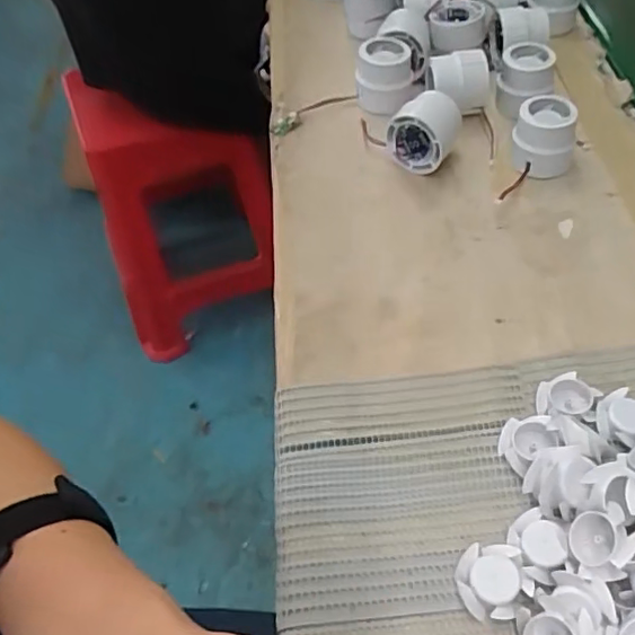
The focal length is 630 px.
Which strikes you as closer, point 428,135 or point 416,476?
point 416,476

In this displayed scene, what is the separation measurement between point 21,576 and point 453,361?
0.279 meters

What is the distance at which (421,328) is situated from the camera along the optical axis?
44.8 cm

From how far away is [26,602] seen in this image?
0.805ft

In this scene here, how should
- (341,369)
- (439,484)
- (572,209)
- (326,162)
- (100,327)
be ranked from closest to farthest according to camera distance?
(439,484) → (341,369) → (572,209) → (326,162) → (100,327)

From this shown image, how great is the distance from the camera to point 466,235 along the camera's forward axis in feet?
1.655

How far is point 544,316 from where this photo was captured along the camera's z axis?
0.449 metres

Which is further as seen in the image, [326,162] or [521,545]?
[326,162]

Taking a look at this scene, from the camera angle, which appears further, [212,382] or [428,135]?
[212,382]

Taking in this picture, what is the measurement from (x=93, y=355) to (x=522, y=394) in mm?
1583

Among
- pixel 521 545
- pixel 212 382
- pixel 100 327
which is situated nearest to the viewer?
pixel 521 545

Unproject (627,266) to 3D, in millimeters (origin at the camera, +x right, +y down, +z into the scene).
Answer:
(243, -39, 475)

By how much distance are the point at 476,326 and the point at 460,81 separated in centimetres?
29.8

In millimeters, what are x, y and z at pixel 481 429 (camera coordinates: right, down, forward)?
(105, 72, 389)

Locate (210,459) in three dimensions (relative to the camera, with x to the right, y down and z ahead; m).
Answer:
(-0.212, 0.293, 1.302)

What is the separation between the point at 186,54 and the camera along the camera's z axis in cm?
111.8

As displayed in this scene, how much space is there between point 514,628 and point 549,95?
1.459ft

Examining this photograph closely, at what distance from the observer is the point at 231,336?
139.2 centimetres

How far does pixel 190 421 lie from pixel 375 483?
1.047 m

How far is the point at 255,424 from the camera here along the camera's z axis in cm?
129.6

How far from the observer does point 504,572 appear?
1.049 ft

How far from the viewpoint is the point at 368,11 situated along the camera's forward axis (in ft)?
2.303

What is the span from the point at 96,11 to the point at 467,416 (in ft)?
3.361
